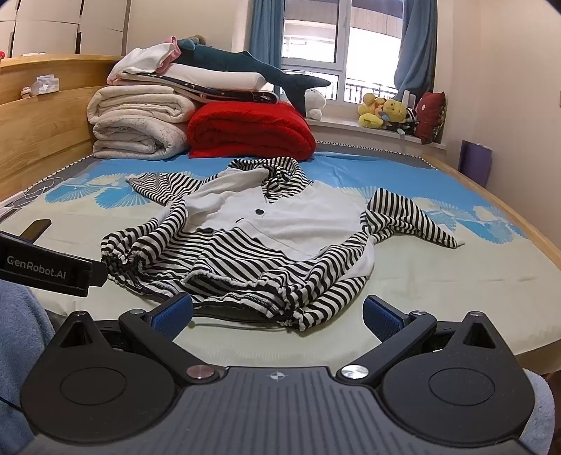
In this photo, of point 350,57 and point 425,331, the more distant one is point 350,57.
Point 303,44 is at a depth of 203.6cm.
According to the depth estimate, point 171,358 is 6.2cm from the camera.
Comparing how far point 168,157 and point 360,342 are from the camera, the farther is point 168,157.
